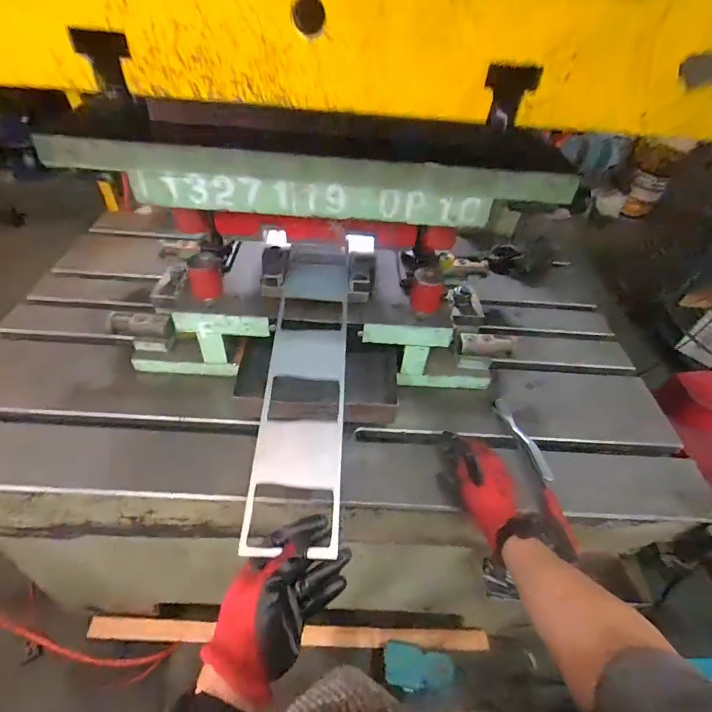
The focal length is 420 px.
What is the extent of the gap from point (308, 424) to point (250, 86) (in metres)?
0.33

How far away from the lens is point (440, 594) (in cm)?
124.1

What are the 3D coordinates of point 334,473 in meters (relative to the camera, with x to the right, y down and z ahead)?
(-0.023, 0.129, 0.456)

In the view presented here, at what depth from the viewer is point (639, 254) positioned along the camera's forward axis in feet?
2.66

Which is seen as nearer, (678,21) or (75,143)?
(678,21)

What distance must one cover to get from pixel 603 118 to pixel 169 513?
2.267ft

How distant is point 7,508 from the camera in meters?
0.62

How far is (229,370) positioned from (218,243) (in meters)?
0.22

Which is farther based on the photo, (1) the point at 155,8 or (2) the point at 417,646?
(2) the point at 417,646

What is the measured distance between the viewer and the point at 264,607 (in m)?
0.35

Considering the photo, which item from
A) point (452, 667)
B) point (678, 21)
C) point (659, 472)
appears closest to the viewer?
point (678, 21)

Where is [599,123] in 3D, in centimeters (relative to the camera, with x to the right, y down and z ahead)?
(18.9, -18.0, 32.2)

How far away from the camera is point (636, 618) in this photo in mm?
357

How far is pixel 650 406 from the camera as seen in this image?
2.818ft

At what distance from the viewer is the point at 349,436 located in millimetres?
683

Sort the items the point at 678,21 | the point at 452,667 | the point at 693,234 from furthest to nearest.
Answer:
1. the point at 452,667
2. the point at 693,234
3. the point at 678,21

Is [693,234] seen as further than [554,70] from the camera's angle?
Yes

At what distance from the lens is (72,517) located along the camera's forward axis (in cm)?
62.6

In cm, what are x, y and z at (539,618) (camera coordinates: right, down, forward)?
(17.7, 25.5, 40.3)

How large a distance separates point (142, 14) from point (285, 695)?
138.9 centimetres

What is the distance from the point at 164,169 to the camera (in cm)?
48.4

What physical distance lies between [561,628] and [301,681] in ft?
3.43

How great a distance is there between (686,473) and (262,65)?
825 mm
